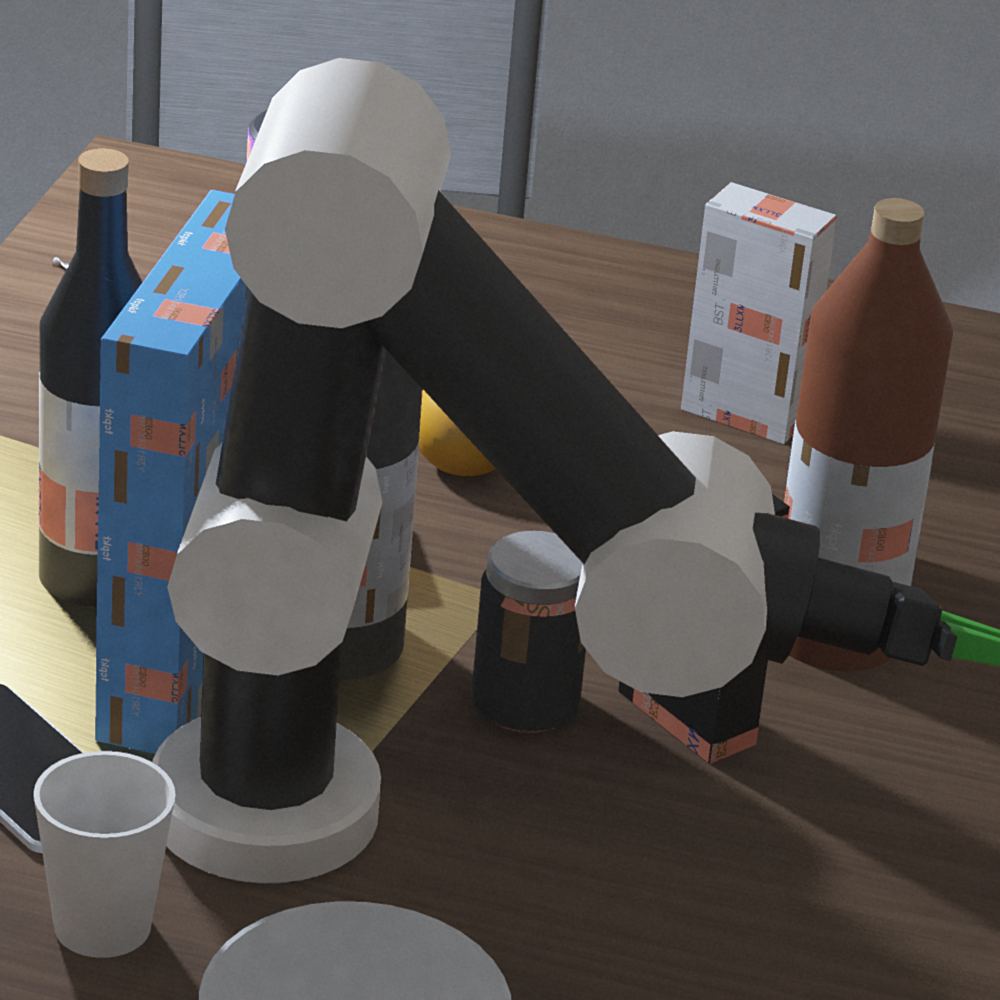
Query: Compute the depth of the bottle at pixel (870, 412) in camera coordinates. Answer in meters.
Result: 2.12
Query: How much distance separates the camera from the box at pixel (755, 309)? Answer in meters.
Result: 2.41
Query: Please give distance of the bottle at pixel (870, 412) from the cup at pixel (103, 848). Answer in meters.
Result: 0.56
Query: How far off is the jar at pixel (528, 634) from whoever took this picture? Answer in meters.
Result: 2.09
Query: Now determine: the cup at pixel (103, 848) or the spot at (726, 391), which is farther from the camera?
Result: spot at (726, 391)
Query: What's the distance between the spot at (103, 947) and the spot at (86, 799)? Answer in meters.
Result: 0.08
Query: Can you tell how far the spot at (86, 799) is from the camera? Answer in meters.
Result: 1.94
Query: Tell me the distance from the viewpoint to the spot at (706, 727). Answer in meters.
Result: 2.12
